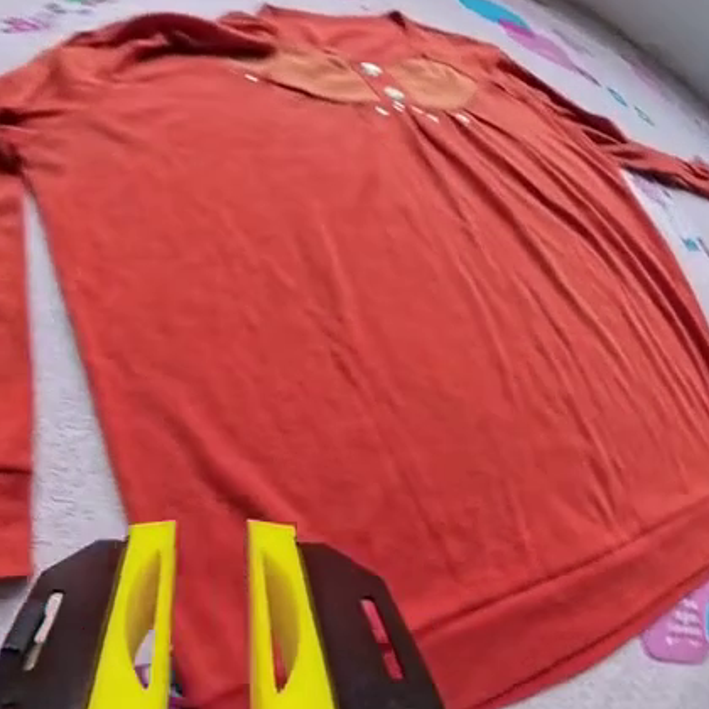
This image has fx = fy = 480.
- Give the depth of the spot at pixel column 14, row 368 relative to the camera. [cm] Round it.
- 19 cm
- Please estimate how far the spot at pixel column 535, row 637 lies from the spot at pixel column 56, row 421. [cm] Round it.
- 26 cm
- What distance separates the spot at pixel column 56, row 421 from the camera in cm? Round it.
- 19 cm
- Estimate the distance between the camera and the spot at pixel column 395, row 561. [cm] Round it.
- 21 cm
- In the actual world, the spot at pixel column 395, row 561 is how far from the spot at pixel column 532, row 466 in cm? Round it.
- 10 cm
